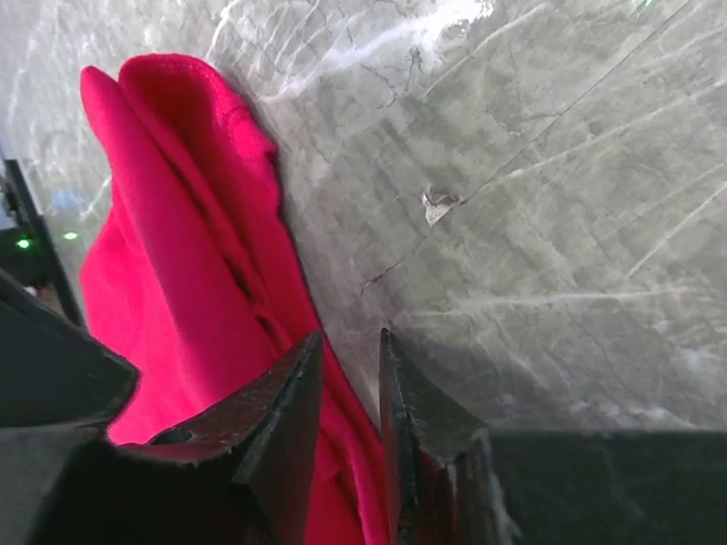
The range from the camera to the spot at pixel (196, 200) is 17.6 centimetres.
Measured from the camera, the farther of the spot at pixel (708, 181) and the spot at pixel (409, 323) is the spot at pixel (409, 323).
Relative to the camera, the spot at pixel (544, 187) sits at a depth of 10.6 centimetres.
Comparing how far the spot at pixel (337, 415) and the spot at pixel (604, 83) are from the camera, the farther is the spot at pixel (337, 415).
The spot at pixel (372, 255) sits 15.0 centimetres from the camera.
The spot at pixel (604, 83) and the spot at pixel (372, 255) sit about 7.7 centimetres from each other.
